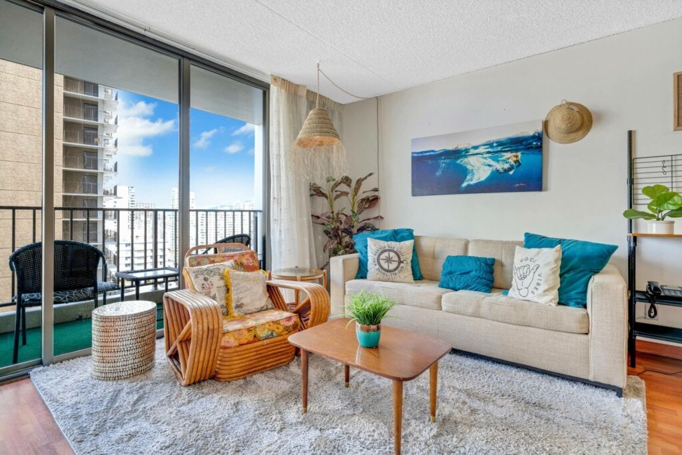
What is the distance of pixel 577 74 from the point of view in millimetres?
3045

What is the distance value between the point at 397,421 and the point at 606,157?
2821 millimetres

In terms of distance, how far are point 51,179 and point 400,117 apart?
337 cm

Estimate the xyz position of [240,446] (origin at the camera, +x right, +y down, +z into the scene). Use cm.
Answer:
(-46, 101, 160)

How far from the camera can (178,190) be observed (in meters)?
3.14

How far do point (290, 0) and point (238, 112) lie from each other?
1.81 m

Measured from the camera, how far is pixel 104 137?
283 centimetres

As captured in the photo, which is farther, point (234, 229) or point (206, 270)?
point (234, 229)

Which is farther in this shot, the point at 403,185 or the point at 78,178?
the point at 403,185

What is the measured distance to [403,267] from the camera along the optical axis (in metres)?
3.29

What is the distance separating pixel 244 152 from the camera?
422cm

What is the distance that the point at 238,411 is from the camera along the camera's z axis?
74.2 inches

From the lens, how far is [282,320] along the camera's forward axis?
2.45 metres

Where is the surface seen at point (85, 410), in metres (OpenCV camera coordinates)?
(-1.39, 0.99, 1.90)

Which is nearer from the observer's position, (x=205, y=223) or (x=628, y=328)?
(x=628, y=328)

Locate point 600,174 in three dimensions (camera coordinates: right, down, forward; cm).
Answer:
(219, -44, 295)

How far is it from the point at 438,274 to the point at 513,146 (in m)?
1.42

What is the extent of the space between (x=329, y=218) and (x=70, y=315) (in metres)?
2.68

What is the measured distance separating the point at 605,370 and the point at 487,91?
2.64 metres

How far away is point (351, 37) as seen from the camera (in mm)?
2893

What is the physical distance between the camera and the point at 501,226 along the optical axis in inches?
136
